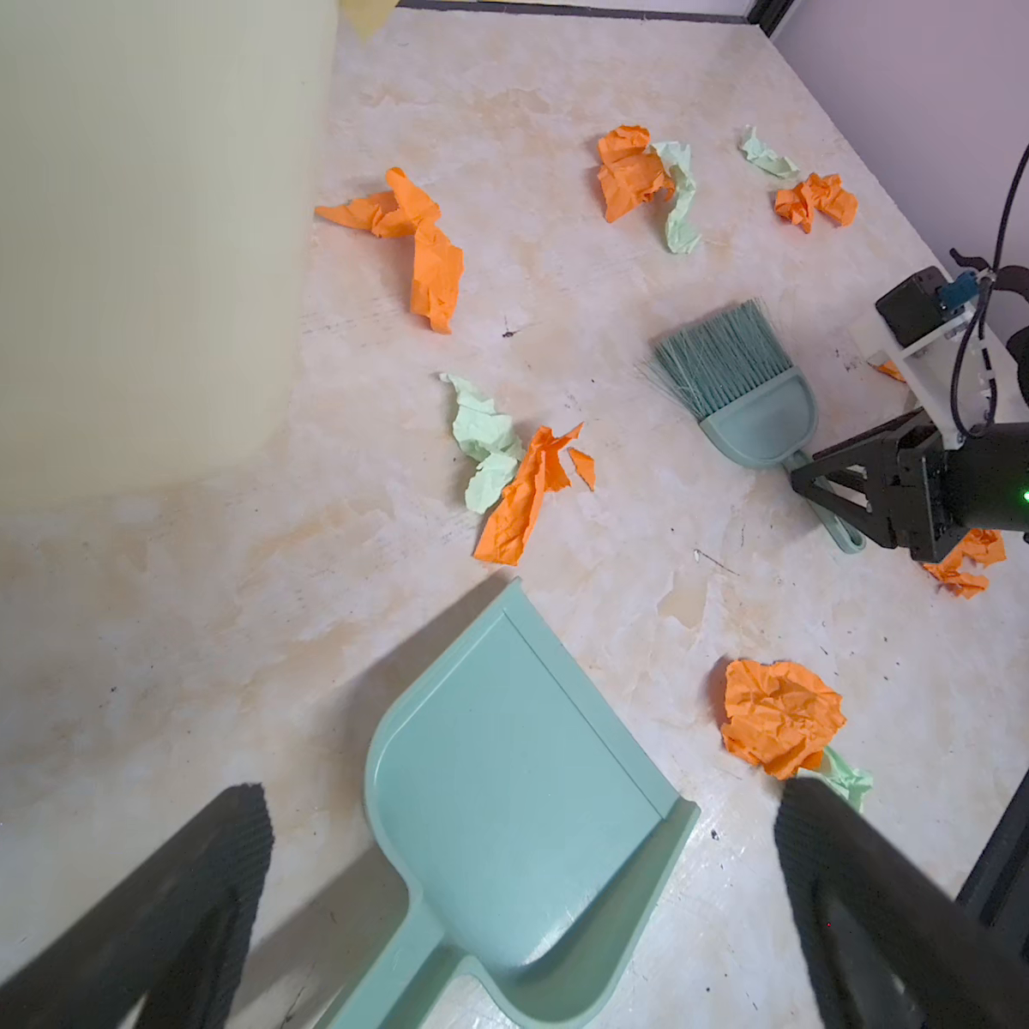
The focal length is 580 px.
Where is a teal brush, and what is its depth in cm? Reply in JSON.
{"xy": [730, 373], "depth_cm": 44.1}
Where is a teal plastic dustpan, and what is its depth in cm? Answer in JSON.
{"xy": [530, 820], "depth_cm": 27.1}
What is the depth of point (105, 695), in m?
0.231
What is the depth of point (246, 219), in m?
0.149
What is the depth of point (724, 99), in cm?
60.8
